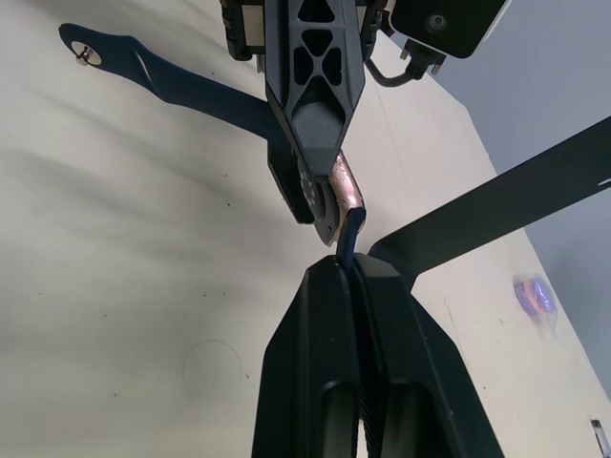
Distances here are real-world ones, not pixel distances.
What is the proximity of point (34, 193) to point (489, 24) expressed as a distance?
198 mm

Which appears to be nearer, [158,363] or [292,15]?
[292,15]

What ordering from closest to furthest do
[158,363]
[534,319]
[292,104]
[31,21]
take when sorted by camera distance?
[292,104] < [158,363] < [31,21] < [534,319]

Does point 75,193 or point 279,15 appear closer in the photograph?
point 279,15

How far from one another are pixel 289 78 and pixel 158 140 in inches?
5.39

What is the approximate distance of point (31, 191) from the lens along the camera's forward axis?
15.1 centimetres

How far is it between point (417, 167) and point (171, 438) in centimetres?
41.1

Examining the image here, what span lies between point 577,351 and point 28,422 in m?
0.681

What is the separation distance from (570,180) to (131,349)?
23.1 centimetres

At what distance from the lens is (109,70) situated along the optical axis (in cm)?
12.3

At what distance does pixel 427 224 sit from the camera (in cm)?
25.1

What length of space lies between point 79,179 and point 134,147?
3.7 centimetres

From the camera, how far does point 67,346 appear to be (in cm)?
13.4

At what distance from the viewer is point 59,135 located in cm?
17.1

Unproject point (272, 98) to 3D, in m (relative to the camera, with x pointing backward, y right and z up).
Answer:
(-0.099, -0.008, 0.034)

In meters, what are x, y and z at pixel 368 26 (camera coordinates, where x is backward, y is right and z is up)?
(-0.136, 0.024, 0.073)

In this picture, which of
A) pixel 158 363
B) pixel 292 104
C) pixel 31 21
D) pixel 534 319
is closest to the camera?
pixel 292 104

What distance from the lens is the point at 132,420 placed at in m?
0.136

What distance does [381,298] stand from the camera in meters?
0.071

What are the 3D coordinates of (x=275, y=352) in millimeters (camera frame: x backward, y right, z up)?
(-68, -5, -23)

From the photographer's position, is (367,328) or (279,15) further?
(279,15)

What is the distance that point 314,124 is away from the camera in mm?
97

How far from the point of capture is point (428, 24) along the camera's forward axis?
0.508ft
